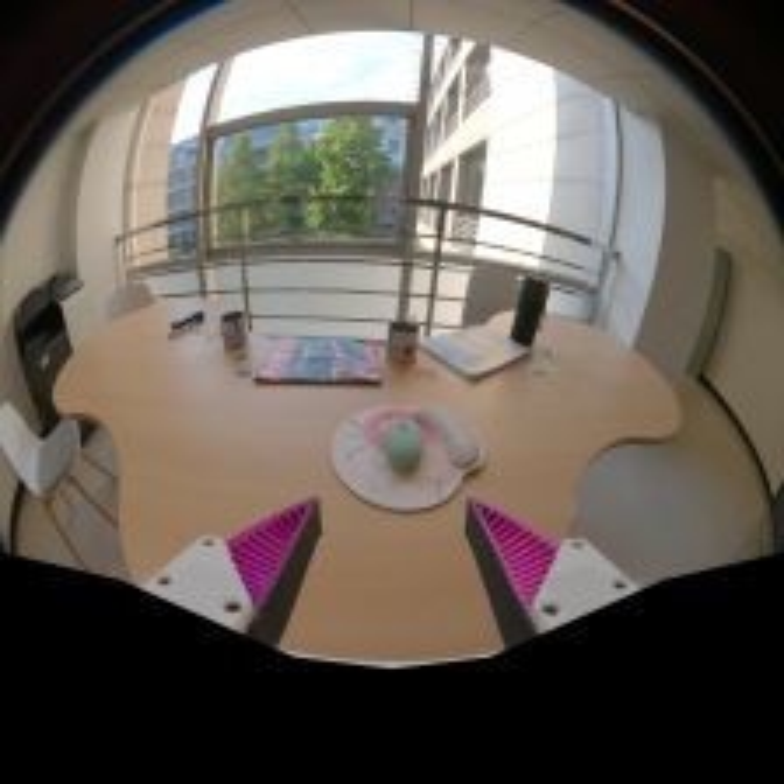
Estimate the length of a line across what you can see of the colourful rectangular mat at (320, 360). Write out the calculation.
Actual size ~ 27.6 cm
Edge pixels: (267, 360), (383, 360)
Size in pixels = 383 - 267 = 116 px
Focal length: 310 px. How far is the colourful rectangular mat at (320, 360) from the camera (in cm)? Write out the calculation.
Depth = focal length * actual size / size in pixels = 310 * 27.6 / 116 = 73.8 cm
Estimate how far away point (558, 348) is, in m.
0.903
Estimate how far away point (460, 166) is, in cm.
164.4
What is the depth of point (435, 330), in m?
2.115
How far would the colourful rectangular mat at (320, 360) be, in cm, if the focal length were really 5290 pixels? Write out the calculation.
Depth = focal length * actual size / size in pixels = 5290 * 27.6 / 116 = 1258.7 cm
